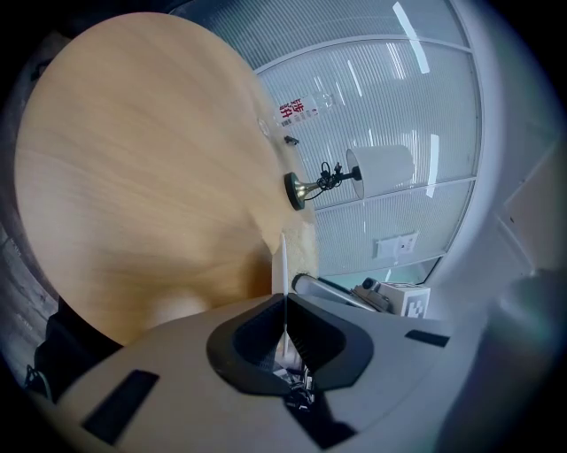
Is it the case that pixel column 352, row 240 lies farther from the camera than pixel column 392, row 274?
a: Yes b: No
b

Let me know whether pixel column 219, row 161 is farther from the camera than 300 mm.
a: Yes b: No
b

Which one is closer to the lens, pixel column 377, row 148 or pixel column 180, row 288, in this image?
a: pixel column 377, row 148 b: pixel column 180, row 288
b

For this image, determine the depth of pixel column 334, row 109.
a: 1330 mm b: 634 mm c: 2789 mm
b

From where this photo was taken, how far away is pixel column 180, row 131?
a: 170 mm b: 109 mm c: 70 mm
b

